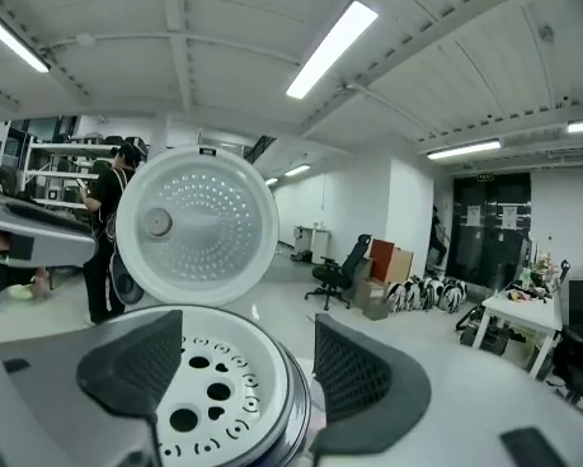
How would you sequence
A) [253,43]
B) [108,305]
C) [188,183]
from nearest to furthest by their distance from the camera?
[188,183], [108,305], [253,43]

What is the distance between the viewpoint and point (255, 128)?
288.6 cm

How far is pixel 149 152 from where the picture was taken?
2.275 m

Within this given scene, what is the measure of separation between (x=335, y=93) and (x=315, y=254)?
2955mm

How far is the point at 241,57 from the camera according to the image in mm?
1551

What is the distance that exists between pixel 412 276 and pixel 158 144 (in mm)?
4900

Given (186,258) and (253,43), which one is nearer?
(186,258)

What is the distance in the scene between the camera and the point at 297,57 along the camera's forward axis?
1.576 metres

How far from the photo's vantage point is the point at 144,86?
1771 mm

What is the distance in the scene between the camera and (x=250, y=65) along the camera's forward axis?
1.680 metres

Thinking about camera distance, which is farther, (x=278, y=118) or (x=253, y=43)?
(x=278, y=118)

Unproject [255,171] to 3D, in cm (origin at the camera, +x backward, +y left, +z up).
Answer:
(-30.4, 5.7, 10.3)

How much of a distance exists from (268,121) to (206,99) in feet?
3.592

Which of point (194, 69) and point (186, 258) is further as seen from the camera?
point (194, 69)

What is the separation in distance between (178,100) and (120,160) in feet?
6.404

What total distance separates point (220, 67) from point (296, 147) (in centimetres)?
262.8

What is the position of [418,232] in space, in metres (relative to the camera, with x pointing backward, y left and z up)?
(-3.398, -2.380, -0.012)

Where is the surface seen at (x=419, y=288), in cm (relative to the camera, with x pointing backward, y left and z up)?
(-288.9, -208.7, -88.9)

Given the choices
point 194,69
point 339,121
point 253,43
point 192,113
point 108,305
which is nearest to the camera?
point 108,305

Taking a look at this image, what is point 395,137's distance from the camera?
2999 mm

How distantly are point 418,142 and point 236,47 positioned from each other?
11.099 ft

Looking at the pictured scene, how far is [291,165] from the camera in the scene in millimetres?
5068

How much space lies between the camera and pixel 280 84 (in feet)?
6.680
